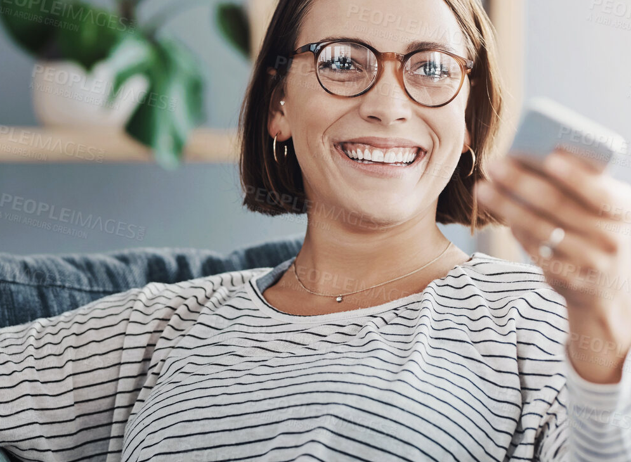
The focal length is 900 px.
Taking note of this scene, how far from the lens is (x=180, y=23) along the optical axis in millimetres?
2321

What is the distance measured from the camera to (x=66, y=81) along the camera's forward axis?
2016 millimetres

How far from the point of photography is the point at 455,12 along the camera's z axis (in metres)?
1.18

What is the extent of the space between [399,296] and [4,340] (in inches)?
21.3

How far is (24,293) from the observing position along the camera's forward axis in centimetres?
138

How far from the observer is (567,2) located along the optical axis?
2.20 meters

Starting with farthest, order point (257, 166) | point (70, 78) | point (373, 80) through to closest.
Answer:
point (70, 78) → point (257, 166) → point (373, 80)

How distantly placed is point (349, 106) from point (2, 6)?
1.19 metres

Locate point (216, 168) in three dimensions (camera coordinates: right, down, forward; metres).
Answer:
(-0.26, -0.16, 2.35)

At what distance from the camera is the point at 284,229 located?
233 cm

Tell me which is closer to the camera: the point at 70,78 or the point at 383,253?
the point at 383,253

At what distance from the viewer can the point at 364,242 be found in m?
1.21

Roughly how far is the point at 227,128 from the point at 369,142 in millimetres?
1136

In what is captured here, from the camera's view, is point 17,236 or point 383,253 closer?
point 383,253

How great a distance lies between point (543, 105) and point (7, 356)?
2.64 ft

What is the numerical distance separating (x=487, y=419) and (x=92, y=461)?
54 cm

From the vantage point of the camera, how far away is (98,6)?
2.25m

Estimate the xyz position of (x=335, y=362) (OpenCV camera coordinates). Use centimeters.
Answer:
(2, 15, 100)

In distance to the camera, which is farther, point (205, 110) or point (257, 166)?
point (205, 110)

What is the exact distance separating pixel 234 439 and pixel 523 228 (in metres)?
0.45

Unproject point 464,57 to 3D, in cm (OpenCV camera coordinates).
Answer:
(19, -23, 118)

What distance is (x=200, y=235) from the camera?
235cm

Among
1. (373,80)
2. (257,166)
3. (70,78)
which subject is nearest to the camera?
(373,80)
